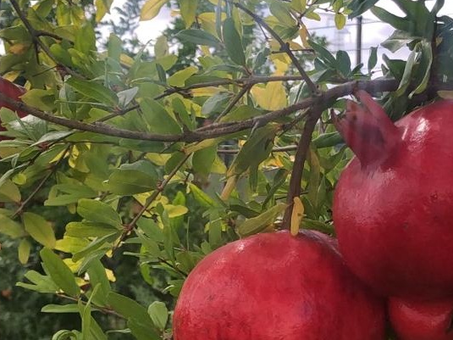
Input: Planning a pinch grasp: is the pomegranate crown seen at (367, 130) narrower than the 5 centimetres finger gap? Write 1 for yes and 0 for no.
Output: 1
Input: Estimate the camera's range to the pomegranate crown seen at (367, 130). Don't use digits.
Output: forty-one centimetres
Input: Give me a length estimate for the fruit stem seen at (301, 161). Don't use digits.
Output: five centimetres
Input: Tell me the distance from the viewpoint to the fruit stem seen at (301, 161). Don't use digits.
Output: forty-six centimetres
